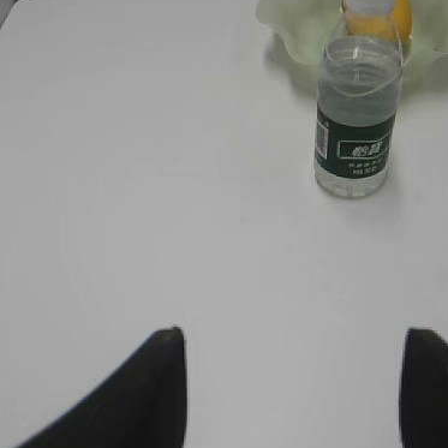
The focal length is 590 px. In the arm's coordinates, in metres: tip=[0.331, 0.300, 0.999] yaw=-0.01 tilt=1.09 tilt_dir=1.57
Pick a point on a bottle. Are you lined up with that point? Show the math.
Bottle: pixel (359, 72)
Where the gripper would land if it went straight down: below the image
Gap right in the image ≈ 0.047 m
Gap up in the image ≈ 0.270 m
Image right, in the arm's axes = (cos(yaw), sin(yaw)) = (cos(-0.01), sin(-0.01)) = (1.000, -0.010)
Image up, in the arm's axes = (-sin(yaw), cos(yaw)) = (0.010, 1.000)
Move = gap right · image right + gap up · image up = 0.047 · (1.000, -0.010) + 0.270 · (0.010, 1.000) = (0.050, 0.270) m
New position = tip + move = (0.331, 0.300) + (0.050, 0.270) = (0.381, 0.570) m
Distance to move = √(0.050² + 0.270²) = 0.275 m
Lined up (within 0.02 m)? 0.275 ≥ 0.02, so no
